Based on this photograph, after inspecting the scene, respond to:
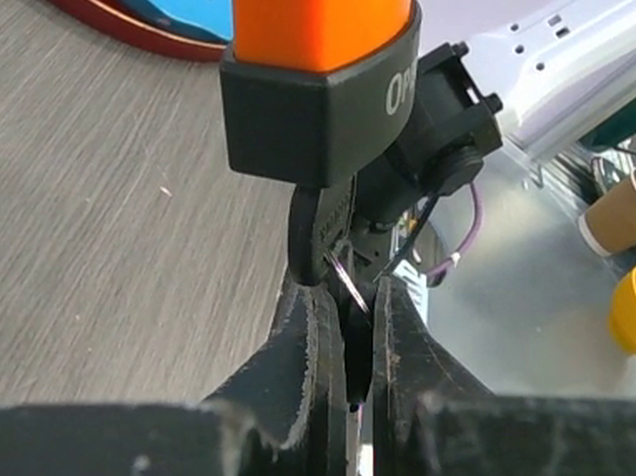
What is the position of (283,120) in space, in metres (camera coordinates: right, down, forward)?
(-0.004, -0.016, 0.087)

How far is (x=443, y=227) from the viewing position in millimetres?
612

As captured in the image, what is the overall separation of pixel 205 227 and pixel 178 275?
46 millimetres

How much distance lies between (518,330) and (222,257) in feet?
1.01

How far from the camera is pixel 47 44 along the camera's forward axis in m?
0.44

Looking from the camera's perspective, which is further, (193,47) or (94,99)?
(193,47)

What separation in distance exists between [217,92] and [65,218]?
0.607ft

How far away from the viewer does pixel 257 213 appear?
0.47m

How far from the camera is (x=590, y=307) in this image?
0.71 meters

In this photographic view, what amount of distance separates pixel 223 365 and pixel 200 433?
361 mm

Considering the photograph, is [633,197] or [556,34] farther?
[633,197]

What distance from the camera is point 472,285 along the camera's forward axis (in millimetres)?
592

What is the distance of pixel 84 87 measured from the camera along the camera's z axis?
0.44 meters

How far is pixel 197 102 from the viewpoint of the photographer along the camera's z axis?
1.625 feet

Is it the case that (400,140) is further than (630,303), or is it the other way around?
(630,303)

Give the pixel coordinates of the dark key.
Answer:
[318,235]

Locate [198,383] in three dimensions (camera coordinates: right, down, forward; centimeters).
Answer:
(-6.5, 8.0, 37.1)

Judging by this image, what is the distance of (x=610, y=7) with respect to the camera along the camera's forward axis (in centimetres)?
40.0
